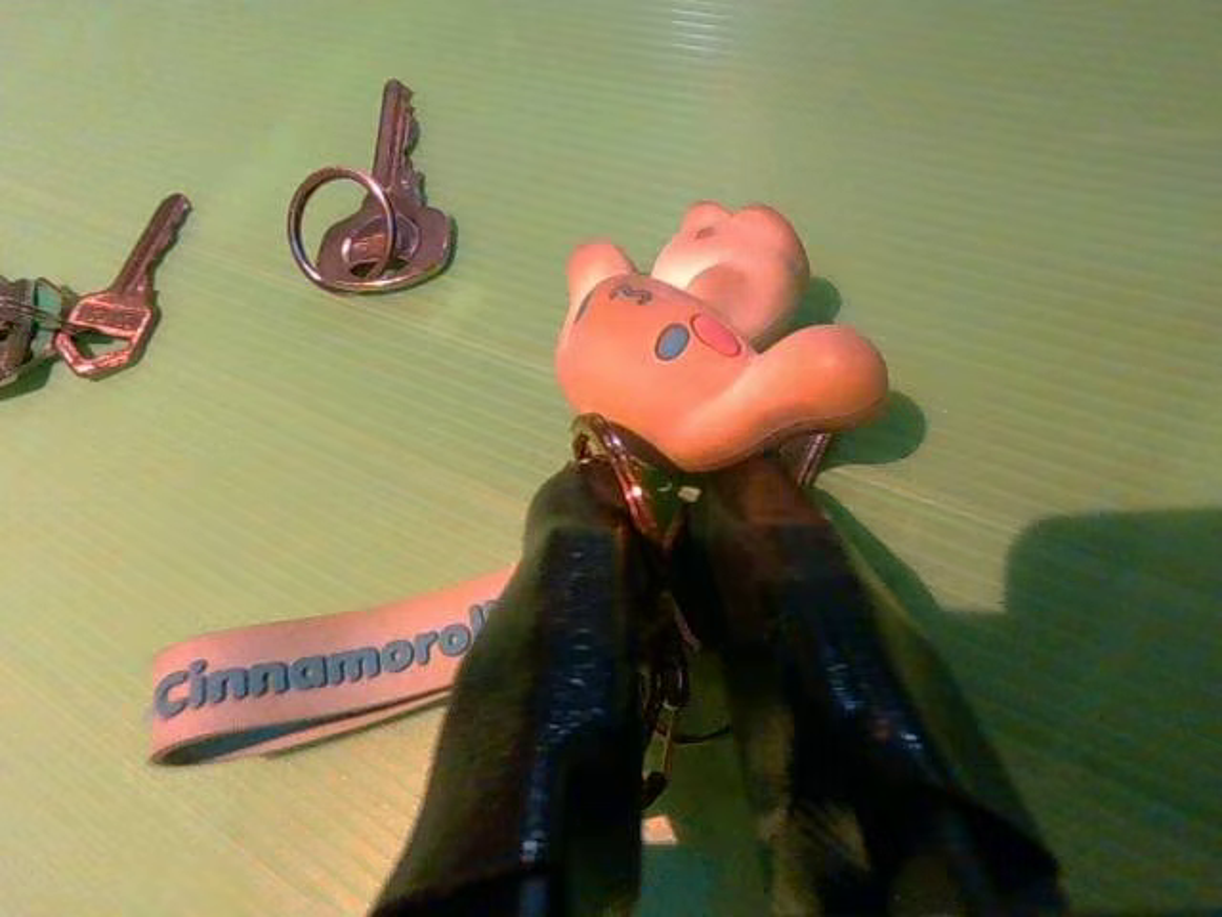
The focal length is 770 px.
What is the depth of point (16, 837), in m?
0.12
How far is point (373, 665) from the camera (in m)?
0.11
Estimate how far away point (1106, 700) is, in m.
0.09
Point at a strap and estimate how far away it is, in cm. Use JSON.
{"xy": [260, 688], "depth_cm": 10.4}
